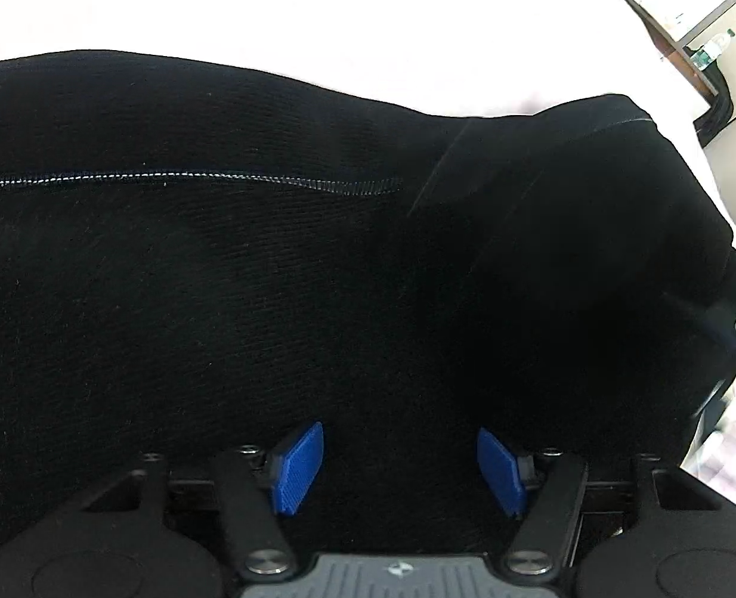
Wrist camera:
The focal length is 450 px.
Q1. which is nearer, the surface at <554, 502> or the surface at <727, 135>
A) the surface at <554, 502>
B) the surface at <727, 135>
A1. A

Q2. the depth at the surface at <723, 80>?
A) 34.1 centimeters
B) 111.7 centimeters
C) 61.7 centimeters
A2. B

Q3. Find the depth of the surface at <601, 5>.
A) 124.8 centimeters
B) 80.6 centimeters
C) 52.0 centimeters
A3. C

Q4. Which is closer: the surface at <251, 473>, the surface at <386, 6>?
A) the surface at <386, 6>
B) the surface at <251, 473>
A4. B

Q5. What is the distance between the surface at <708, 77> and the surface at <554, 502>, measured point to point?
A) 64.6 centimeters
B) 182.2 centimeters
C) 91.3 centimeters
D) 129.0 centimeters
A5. B

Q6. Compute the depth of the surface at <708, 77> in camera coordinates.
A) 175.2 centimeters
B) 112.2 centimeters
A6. B

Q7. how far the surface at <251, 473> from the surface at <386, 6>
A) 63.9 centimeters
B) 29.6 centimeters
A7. B

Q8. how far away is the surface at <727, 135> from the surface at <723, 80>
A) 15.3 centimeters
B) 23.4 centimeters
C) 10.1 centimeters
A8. B

